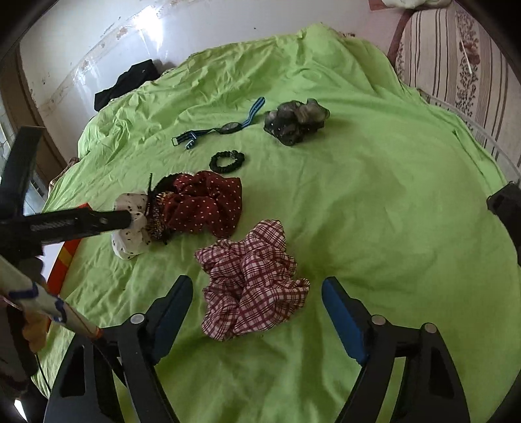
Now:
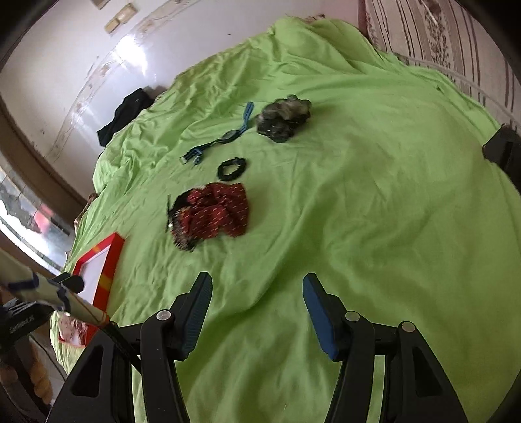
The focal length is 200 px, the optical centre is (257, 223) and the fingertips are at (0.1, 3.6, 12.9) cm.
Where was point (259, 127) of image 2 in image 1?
[267, 124]
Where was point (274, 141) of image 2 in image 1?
[281, 142]
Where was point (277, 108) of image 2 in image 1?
[295, 108]
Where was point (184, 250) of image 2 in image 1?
[157, 240]
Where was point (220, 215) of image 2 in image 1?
[209, 210]
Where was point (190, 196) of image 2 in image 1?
[178, 181]
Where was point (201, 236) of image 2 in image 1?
[181, 229]
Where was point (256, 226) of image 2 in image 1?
[248, 231]
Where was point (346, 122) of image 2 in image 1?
[360, 141]
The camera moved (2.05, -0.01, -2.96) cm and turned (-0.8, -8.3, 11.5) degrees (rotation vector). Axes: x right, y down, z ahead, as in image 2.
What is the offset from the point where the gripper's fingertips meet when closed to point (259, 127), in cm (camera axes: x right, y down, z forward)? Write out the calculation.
In image 1: (267, 124)
Lens distortion: too large to triangulate
Depth by eye ≈ 29.8 cm
Right of the camera ≈ 0.4 cm
Down from the camera ≈ -15.5 cm
Offset = (right, down, depth) − fingertips = (0.4, -15.5, 29.8) − (0.1, 3.6, 12.9) = (0.3, -19.1, 16.9) cm
Is that point where the fingertips would close? no
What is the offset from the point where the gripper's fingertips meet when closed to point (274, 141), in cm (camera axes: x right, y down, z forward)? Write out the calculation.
In image 1: (281, 142)
Lens distortion: too large to triangulate
Depth by eye ≈ 28.3 cm
Right of the camera ≈ 2.6 cm
Down from the camera ≈ -12.5 cm
Offset = (right, down, depth) − fingertips = (2.6, -12.5, 28.3) − (0.1, 3.6, 12.9) = (2.5, -16.1, 15.4) cm
Is that point where the fingertips would close? no
